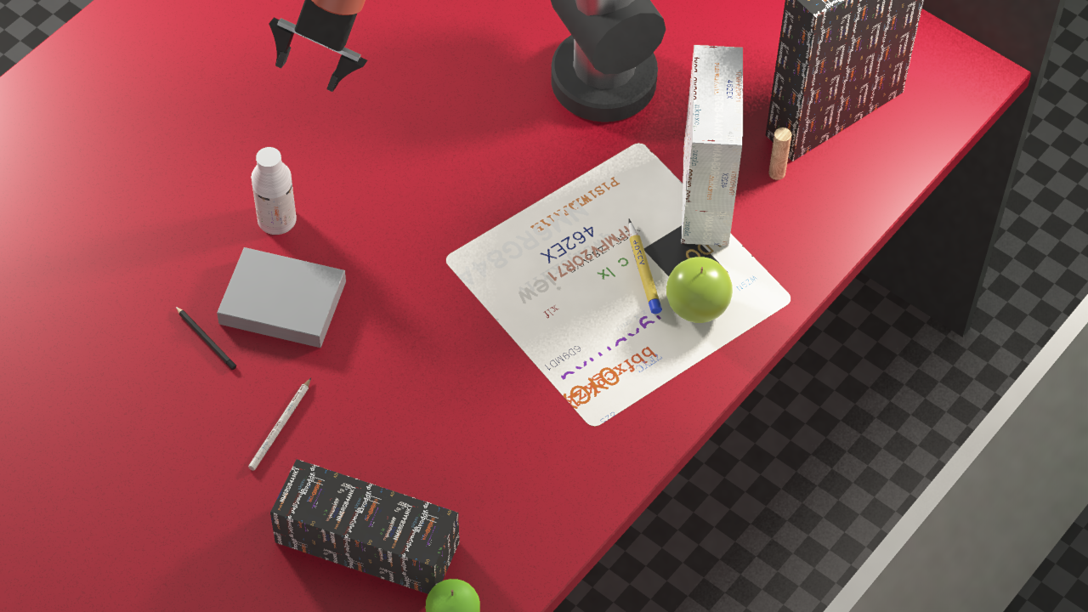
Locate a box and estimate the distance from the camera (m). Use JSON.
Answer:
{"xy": [365, 527], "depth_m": 2.683}

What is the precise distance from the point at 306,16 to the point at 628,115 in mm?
510

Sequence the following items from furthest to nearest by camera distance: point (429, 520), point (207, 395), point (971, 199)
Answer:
point (971, 199), point (207, 395), point (429, 520)

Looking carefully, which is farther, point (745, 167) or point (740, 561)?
point (740, 561)

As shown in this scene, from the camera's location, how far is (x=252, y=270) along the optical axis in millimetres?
2932

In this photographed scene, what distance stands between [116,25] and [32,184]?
0.905 ft

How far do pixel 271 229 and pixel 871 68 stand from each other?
2.563 feet

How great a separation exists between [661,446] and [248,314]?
1.719 ft

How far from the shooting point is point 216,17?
10.470 feet

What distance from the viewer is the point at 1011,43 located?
3145mm

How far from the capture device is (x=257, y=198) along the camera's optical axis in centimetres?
294.5

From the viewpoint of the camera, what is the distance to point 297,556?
274.3cm

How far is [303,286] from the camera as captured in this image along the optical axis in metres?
2.920

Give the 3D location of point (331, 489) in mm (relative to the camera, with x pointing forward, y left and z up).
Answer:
(2710, 241, -207)

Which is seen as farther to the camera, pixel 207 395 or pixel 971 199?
pixel 971 199

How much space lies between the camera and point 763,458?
139.75 inches

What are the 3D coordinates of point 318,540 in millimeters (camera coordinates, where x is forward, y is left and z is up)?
(2706, 255, -264)

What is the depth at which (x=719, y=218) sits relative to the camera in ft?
9.662
